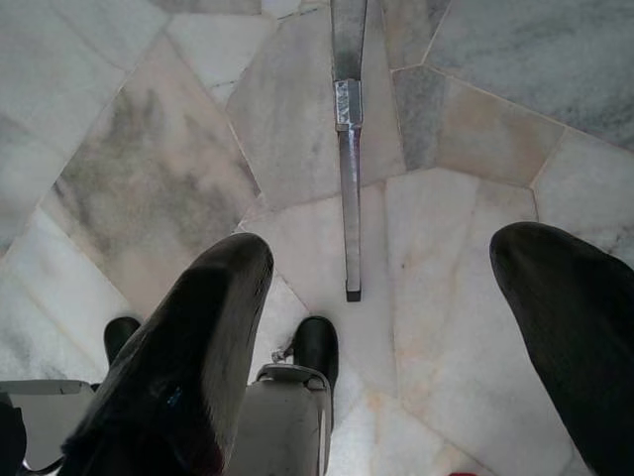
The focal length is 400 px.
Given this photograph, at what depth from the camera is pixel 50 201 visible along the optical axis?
68.1 cm

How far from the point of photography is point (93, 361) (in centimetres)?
66.1

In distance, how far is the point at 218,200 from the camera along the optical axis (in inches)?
25.99

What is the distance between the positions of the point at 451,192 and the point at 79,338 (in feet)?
2.142

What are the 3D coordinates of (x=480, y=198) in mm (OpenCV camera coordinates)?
(259, -59, 633)

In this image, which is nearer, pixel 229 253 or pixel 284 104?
pixel 229 253

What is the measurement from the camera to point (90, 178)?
677mm

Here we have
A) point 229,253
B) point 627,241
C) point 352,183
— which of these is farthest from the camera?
point 627,241

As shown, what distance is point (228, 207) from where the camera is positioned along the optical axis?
0.659 m

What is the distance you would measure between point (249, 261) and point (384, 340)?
58.1 centimetres

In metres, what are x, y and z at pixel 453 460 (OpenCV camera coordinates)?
(0.209, 0.345, 0.616)

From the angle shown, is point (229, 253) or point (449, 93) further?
point (449, 93)

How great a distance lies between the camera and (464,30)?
64.5 cm

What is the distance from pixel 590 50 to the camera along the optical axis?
2.080 feet

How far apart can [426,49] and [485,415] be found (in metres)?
0.584

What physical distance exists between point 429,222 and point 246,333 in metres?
0.588

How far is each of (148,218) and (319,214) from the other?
0.286 meters

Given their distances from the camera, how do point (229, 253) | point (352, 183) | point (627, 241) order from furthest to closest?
point (627, 241)
point (352, 183)
point (229, 253)

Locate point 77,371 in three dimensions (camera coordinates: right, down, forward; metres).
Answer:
(-0.395, 0.223, 0.661)

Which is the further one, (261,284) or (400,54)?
(400,54)

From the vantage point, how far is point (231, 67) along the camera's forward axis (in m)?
0.668

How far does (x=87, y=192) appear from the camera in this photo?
0.677 m

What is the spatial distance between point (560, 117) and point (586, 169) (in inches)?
3.60
